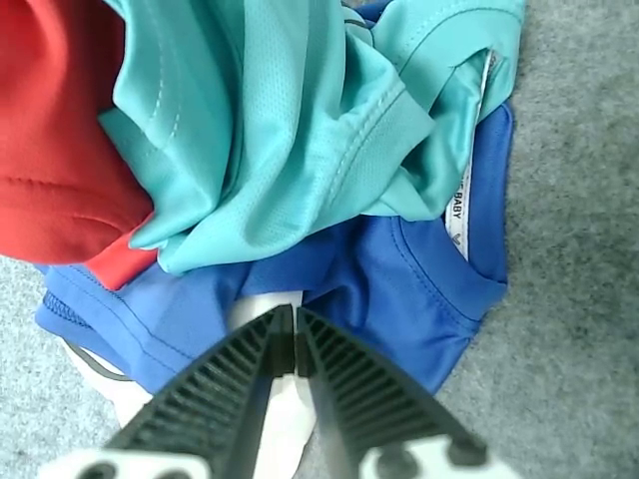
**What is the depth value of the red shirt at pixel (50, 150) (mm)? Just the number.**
123

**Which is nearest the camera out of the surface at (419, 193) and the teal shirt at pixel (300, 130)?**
teal shirt at pixel (300, 130)

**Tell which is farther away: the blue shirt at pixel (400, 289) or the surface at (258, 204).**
blue shirt at pixel (400, 289)

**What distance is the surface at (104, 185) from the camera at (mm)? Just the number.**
144

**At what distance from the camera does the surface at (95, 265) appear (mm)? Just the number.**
192

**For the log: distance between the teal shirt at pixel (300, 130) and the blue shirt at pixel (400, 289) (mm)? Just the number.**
103

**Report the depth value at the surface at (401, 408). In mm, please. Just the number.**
90

